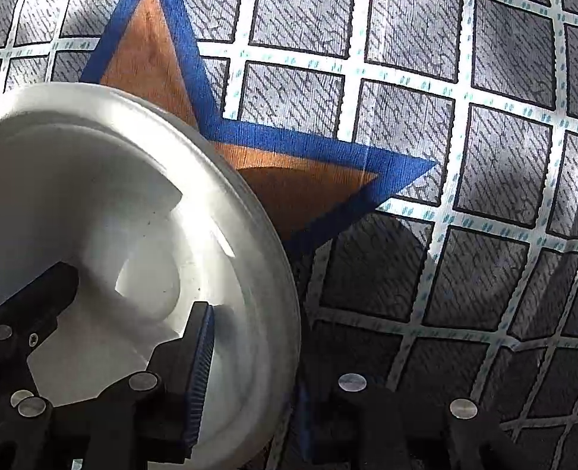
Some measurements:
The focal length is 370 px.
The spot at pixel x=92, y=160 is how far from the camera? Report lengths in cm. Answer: 11.6 cm
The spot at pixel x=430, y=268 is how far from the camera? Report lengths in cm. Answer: 18.4 cm
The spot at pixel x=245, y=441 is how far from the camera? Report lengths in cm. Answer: 10.7 cm
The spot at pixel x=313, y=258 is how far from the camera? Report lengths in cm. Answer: 18.7 cm
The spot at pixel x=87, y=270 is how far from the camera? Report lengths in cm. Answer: 14.4 cm
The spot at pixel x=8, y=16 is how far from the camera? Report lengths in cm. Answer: 16.6 cm
